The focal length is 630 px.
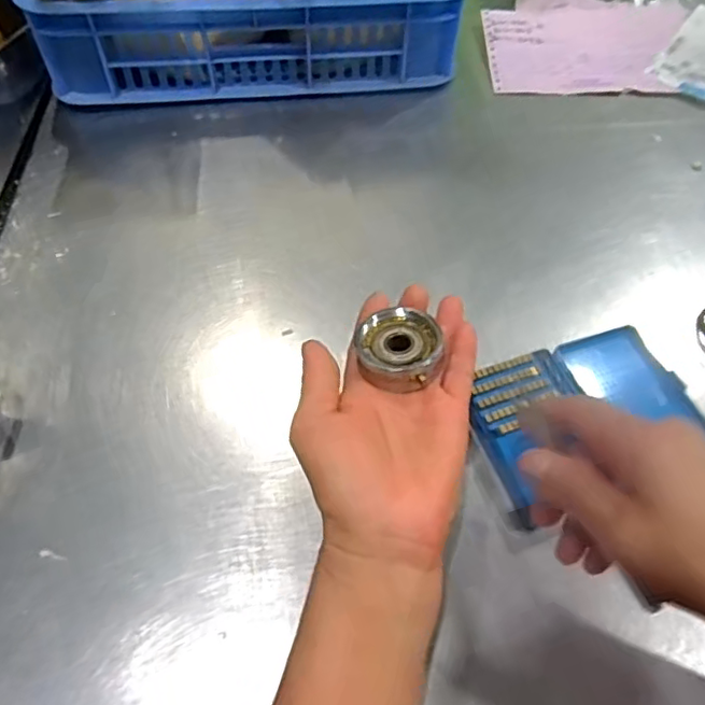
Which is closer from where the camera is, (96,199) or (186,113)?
(96,199)

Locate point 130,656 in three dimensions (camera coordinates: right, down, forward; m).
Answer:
(-0.118, 0.160, 0.356)

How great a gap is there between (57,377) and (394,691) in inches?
11.96

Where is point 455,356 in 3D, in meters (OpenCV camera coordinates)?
(0.058, 0.001, 0.351)

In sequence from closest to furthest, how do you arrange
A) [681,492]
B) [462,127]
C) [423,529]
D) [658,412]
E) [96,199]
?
[681,492] → [423,529] → [658,412] → [96,199] → [462,127]

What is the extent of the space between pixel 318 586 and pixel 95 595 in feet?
0.496

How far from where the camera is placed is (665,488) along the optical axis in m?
0.246

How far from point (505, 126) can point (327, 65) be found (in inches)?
7.31

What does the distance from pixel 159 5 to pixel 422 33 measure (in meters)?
0.245

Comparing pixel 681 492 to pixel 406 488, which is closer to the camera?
pixel 681 492

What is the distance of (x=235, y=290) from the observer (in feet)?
1.599

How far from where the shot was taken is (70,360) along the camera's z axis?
0.456m

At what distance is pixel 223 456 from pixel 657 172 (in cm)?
45.5

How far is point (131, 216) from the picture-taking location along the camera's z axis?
0.525m

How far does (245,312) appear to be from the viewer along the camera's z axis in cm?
47.4

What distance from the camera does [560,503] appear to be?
280 mm

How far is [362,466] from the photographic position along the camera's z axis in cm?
30.3

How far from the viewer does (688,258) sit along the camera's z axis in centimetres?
51.3

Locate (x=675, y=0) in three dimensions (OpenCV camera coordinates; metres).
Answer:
(0.376, -0.411, 0.691)

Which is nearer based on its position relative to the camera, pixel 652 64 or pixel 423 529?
pixel 423 529

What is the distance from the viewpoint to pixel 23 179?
0.549m

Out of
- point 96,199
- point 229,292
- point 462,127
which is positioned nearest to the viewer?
point 229,292

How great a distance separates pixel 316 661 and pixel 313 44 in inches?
20.52
